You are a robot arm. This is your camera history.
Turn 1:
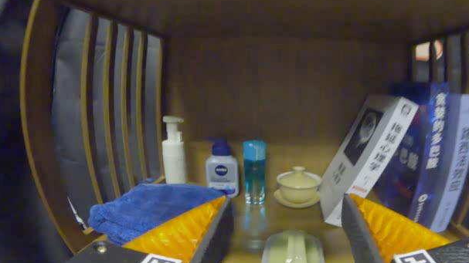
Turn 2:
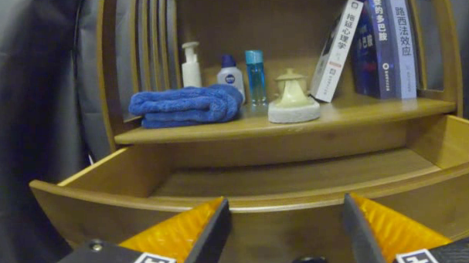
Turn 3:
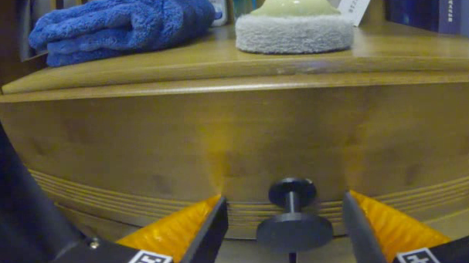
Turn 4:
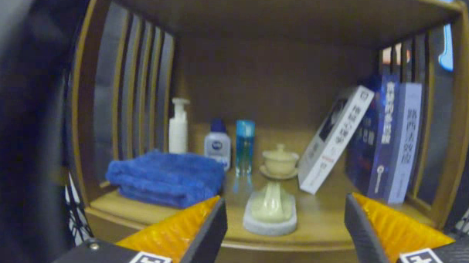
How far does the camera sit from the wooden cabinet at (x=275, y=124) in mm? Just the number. 647
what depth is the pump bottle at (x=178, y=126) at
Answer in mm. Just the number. 600
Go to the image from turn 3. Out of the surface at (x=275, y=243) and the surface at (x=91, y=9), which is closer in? surface at (x=275, y=243)
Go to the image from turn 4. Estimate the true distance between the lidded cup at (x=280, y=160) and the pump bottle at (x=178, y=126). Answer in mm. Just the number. 255
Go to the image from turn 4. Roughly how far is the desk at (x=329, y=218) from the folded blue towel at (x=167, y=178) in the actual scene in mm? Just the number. 270
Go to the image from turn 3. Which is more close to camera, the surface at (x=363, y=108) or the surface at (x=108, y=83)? surface at (x=363, y=108)
